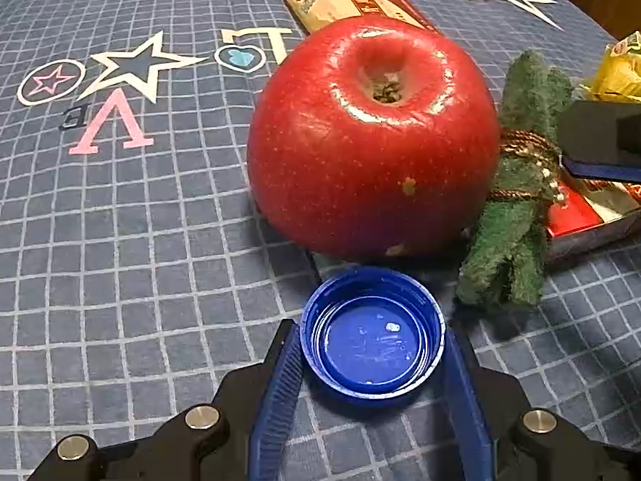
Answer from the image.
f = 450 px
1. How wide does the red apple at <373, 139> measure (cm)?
7.2 centimeters
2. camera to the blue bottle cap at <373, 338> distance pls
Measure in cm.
12.7 centimeters
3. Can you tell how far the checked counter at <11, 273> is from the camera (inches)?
4.6 inches
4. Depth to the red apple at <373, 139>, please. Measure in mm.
111 millimeters
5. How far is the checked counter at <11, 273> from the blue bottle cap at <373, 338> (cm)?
12.6 centimeters
